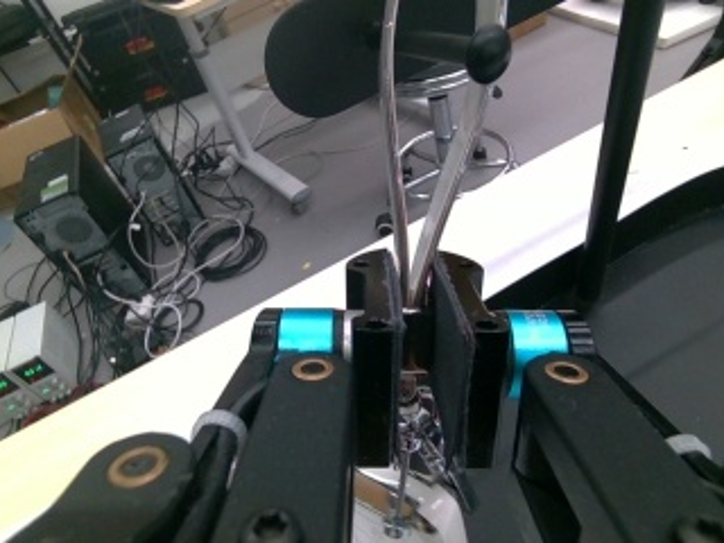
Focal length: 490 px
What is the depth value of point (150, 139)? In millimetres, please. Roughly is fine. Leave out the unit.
1363
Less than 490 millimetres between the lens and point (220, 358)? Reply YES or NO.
YES
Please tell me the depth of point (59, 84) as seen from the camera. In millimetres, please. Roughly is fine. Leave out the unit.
2031
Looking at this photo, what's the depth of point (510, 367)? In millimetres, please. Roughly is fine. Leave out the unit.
81
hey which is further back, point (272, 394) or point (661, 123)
point (661, 123)
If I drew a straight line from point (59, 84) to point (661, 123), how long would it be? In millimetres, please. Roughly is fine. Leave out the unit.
2324
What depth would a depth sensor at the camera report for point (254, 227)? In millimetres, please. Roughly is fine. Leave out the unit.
1537
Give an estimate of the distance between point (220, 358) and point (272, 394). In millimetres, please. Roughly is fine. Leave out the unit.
273
